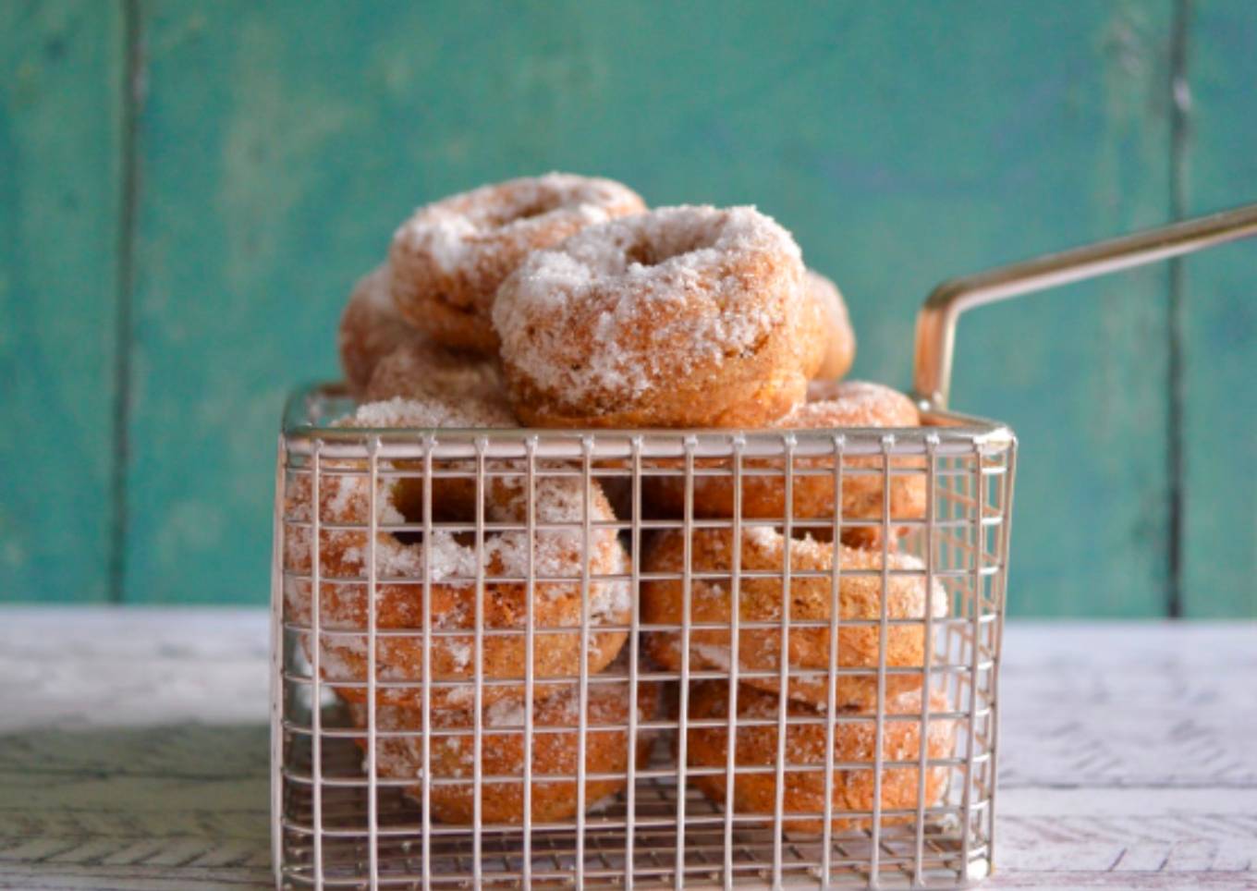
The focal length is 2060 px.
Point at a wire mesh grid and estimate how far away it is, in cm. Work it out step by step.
Pixel: (634, 655)
Opposite edges: (276, 660), (995, 650)
Span in the image = √((995 - 276)² + (660 - 650)²) = 719 px
Real span ≈ 13.1 cm
Depth = focal length · real span / span in the image = 2060 · 13.1 / 719 = 37.5 cm
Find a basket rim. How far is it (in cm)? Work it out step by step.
Pixel: (638, 441)
Opposite edges: (280, 432), (1015, 441)
Span in the image = √((1015 - 280)² + (441 - 432)²) = 735 px
Real span ≈ 12.7 cm
Depth = focal length · real span / span in the image = 2060 · 12.7 / 735 = 35.6 cm
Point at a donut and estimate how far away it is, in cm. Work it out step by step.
Pixel: (453, 572)
Opposite edges: (286, 539), (628, 604)
Span in the image = √((628 - 286)² + (604 - 539)²) = 348 px
Real span ≈ 6.2 cm
Depth = focal length · real span / span in the image = 2060 · 6.2 / 348 = 36.7 cm
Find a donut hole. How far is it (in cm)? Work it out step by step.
Pixel: (666, 247)
Opposite edges: (625, 255), (711, 237)
Span in the image = √((711 - 625)² + (255 - 237)²) = 88 px
Real span ≈ 1.7 cm
Depth = focal length · real span / span in the image = 2060 · 1.7 / 88 = 39.8 cm
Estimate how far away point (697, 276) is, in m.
0.372
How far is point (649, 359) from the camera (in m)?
0.368
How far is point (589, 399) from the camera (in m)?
0.373
